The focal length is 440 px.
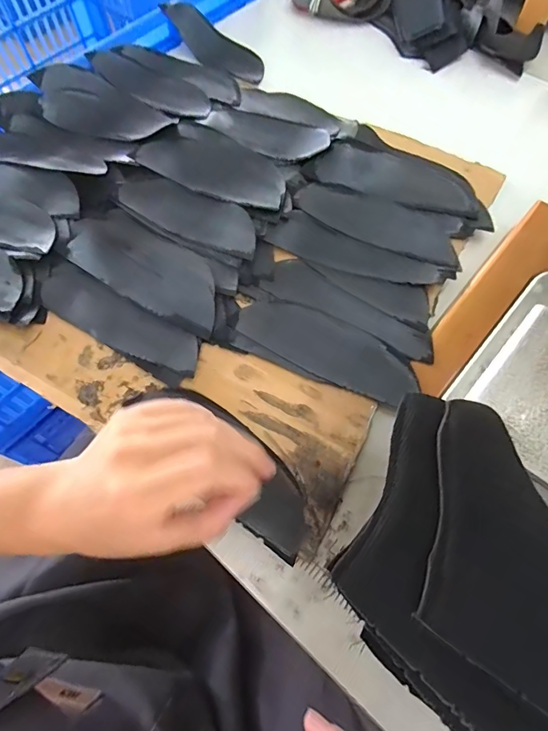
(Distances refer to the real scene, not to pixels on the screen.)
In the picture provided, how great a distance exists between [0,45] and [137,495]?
0.939 meters

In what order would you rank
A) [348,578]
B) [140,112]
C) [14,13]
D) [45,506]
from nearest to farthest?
[348,578] → [45,506] → [140,112] → [14,13]

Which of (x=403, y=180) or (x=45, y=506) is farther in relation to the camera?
(x=403, y=180)

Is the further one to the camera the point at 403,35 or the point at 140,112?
the point at 403,35

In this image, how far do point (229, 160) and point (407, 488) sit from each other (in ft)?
0.990

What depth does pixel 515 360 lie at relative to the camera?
0.912ft

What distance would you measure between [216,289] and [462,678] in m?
0.263

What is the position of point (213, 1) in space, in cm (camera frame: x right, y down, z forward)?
(-7.0, -42.4, 50.8)

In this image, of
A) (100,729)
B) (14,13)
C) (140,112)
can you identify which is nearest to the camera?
(100,729)

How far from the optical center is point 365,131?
1.238 feet

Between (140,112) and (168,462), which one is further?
(140,112)

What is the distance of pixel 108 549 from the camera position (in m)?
0.227

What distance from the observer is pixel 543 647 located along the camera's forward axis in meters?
0.186

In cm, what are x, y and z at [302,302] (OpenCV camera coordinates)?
(2.1, -4.7, 32.5)

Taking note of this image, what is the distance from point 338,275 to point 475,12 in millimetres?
359

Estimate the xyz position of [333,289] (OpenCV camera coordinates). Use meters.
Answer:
(0.045, -0.058, 0.329)

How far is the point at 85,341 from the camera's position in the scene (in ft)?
1.029

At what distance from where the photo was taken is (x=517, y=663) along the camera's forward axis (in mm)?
184

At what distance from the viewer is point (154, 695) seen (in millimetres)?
336

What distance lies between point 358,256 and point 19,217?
27.2 cm

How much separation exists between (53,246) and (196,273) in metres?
0.116

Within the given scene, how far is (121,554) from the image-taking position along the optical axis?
23.0 cm

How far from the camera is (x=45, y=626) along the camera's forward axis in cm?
37.9
